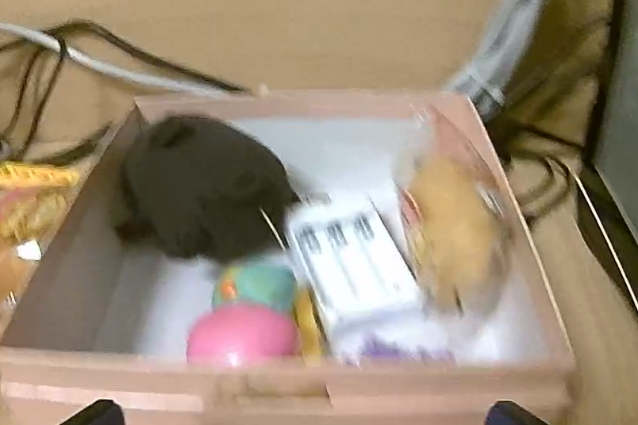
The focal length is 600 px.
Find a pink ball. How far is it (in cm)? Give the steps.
Location: (236, 335)
Opposite edges: (190, 334), (297, 334)
Size in pixels = 297 - 190 = 107 px
True size ≈ 4.3 cm
Distance from the camera = focal length · true size / size in pixels = 600 · 4.3 / 107 = 24.1 cm
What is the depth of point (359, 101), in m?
0.324
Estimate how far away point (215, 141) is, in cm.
28.4
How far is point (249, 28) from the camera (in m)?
0.375
